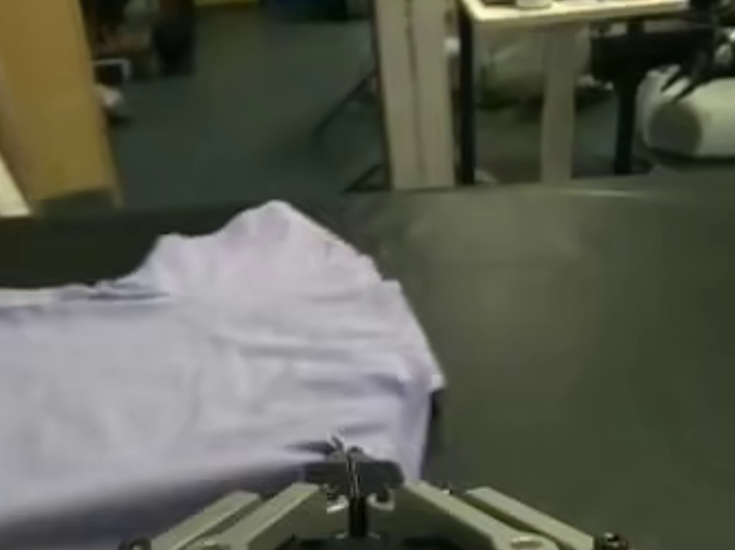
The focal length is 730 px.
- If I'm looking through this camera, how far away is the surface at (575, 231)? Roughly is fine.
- About 56cm
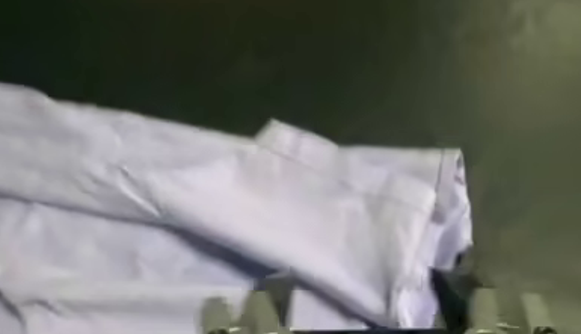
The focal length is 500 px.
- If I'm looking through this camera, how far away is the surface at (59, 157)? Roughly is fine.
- About 34cm
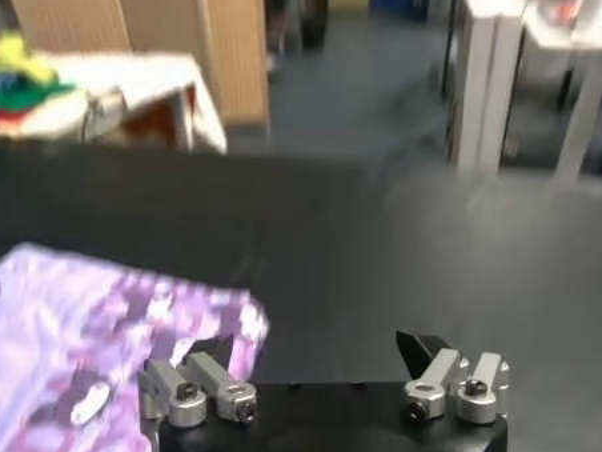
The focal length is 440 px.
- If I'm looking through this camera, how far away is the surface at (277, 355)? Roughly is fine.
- About 29cm
